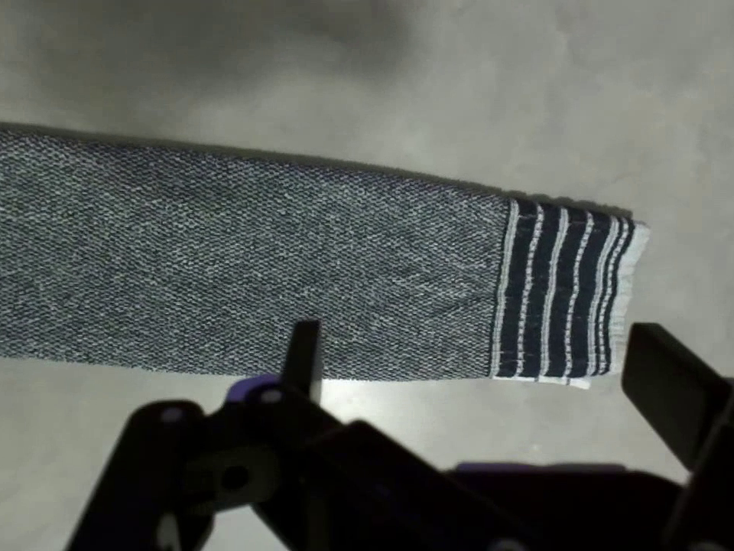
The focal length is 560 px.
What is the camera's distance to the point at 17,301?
0.367 m

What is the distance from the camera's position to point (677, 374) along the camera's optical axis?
134 mm

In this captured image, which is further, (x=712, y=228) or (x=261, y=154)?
(x=712, y=228)

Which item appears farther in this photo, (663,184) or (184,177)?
(663,184)

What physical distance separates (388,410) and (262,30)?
0.942 feet

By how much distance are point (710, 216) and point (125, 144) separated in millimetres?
442

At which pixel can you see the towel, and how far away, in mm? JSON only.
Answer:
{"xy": [188, 259], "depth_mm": 375}

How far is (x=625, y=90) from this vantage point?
0.418 meters

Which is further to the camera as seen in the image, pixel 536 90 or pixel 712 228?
pixel 712 228

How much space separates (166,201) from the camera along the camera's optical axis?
0.363 m

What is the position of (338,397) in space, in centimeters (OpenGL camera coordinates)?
(-2.2, -9.3, -42.5)

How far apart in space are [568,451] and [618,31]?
1.089ft

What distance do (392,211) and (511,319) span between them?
12.4 centimetres

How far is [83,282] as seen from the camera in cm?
37.0

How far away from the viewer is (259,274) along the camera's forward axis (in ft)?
1.269

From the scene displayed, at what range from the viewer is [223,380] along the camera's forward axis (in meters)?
0.409

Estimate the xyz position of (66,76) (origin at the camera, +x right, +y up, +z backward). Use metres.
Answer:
(-0.192, 0.127, -0.361)

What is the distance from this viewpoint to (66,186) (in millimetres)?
358
